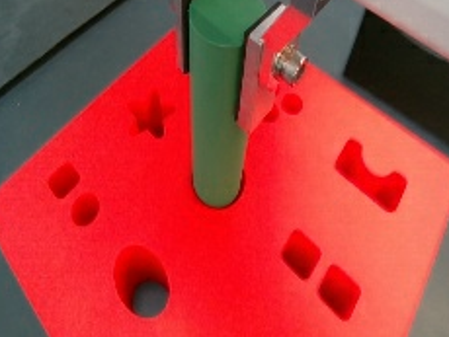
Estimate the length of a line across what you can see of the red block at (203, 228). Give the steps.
Actual size ≈ 26.3 cm
Edges: (3, 185), (427, 278)
Apparent size = √((427 - 3)² + (278 - 185)²) = 434 px
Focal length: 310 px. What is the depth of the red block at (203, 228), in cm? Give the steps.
Distance = focal length · actual size / apparent size = 310 · 26.3 / 434 = 18.8 cm
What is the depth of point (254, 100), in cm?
12.4
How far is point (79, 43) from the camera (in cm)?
34.9
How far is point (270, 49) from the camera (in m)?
0.111
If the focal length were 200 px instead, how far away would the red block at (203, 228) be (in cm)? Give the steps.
Distance = focal length · actual size / apparent size = 200 · 26.3 / 434 = 12.1 cm
